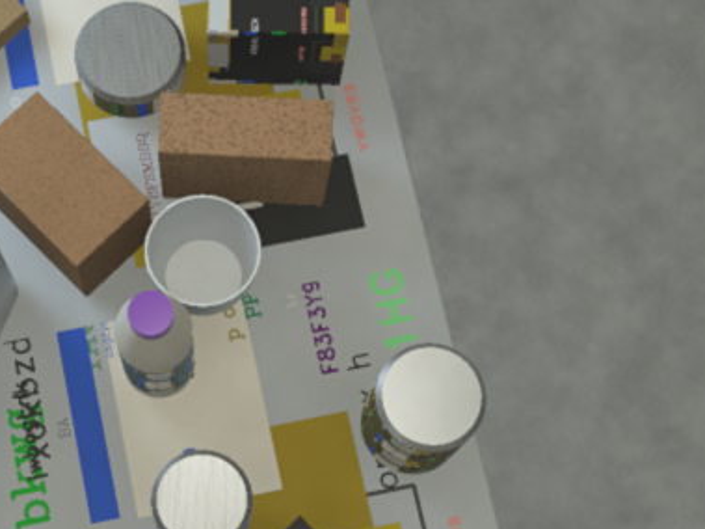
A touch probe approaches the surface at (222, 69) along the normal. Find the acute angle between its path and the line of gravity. ~90 degrees
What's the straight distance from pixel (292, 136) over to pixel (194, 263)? ~13.2 centimetres
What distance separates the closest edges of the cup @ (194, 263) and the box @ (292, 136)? ~2.2 centimetres
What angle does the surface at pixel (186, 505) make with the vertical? ~90 degrees
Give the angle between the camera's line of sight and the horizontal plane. ~72 degrees
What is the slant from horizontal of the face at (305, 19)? ~0 degrees
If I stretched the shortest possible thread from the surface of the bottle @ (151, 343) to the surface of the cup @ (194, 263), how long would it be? ~0.5 centimetres
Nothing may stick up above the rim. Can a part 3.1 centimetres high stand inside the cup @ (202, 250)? yes
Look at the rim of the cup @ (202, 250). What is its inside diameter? ~7.9 centimetres
